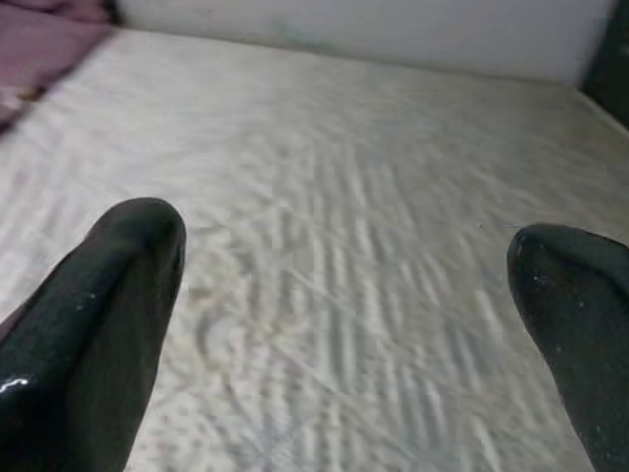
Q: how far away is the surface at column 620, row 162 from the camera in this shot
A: The range from the camera to the surface at column 620, row 162 is 1.086 meters.
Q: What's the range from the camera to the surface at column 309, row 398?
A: In camera coordinates, the surface at column 309, row 398 has a depth of 0.527 meters.
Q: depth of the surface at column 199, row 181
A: The depth of the surface at column 199, row 181 is 0.801 meters.
